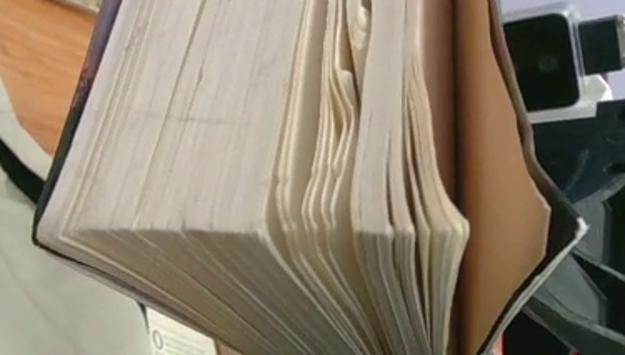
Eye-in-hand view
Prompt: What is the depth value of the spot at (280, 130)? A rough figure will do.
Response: 0.08 m

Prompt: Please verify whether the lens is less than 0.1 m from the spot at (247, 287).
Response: Yes

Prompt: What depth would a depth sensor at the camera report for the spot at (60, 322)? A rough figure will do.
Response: 0.39 m

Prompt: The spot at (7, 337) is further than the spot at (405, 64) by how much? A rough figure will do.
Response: 0.27 m

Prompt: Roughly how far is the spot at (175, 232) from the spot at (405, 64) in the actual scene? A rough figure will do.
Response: 0.03 m

